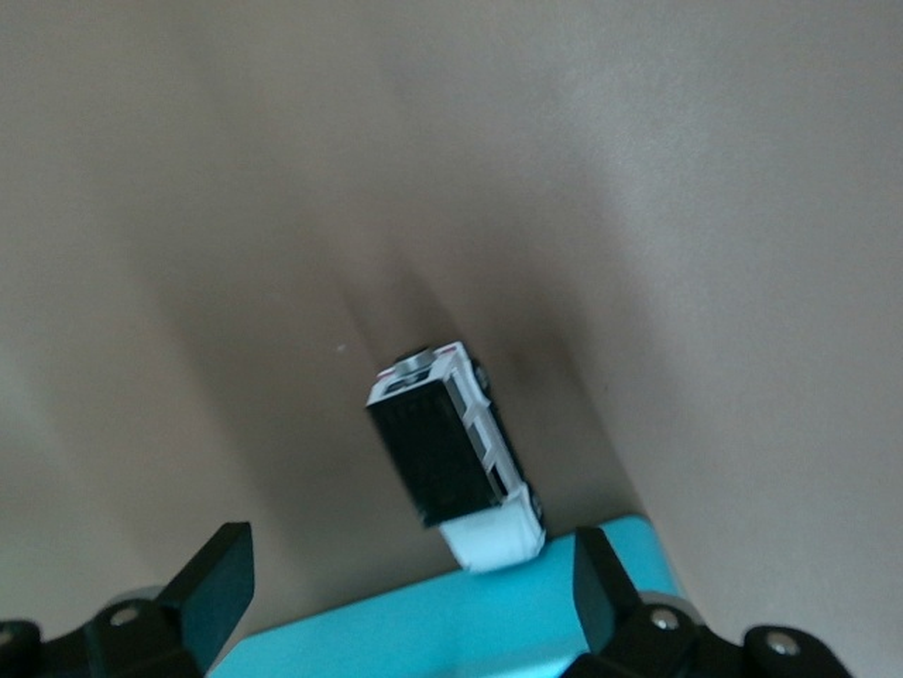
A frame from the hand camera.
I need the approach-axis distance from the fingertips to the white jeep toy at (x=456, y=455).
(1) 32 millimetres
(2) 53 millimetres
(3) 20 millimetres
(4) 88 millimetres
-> 4
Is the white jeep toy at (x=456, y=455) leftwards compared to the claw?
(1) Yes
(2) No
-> 2
